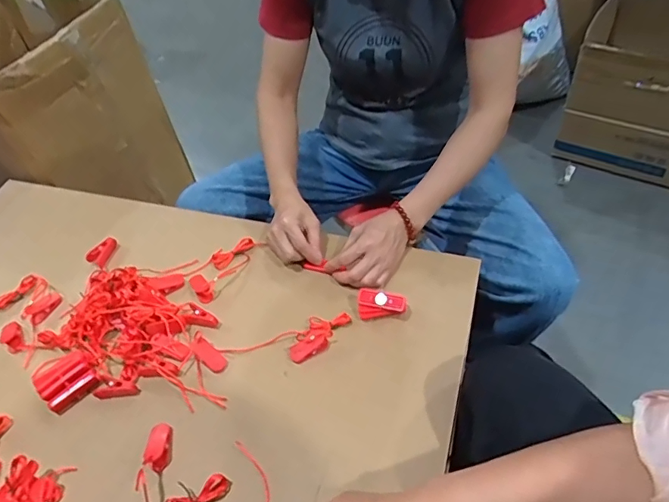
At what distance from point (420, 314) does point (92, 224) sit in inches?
21.40

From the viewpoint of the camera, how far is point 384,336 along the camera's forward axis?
2.033 feet

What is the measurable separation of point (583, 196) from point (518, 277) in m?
0.778

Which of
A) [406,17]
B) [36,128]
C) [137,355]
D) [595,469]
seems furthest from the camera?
[36,128]

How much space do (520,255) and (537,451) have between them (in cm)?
36.1

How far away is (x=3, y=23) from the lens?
1134 millimetres

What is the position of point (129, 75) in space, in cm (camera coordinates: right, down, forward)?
(-42.7, -36.5, 102.7)

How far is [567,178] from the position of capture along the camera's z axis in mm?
1375

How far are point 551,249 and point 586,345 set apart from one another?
1.497 feet

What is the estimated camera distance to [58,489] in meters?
0.524

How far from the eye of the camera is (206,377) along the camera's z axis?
593 millimetres

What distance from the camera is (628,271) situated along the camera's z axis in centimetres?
113.7

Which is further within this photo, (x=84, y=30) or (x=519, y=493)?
(x=84, y=30)

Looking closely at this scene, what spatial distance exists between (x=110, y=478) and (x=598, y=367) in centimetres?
92.6

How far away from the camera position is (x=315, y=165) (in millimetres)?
897

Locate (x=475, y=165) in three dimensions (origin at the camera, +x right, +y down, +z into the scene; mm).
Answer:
(230, -139, 802)

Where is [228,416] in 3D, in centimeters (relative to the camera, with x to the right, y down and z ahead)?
(-12.1, 18.8, 56.0)

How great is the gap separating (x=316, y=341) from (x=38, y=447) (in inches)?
13.22

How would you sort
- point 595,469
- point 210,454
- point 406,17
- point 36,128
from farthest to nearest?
point 36,128, point 406,17, point 210,454, point 595,469

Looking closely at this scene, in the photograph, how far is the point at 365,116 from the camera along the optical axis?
836 mm

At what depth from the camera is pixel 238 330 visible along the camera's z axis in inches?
25.46

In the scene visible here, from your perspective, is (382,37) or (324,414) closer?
(324,414)

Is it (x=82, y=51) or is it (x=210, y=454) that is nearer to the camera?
(x=210, y=454)
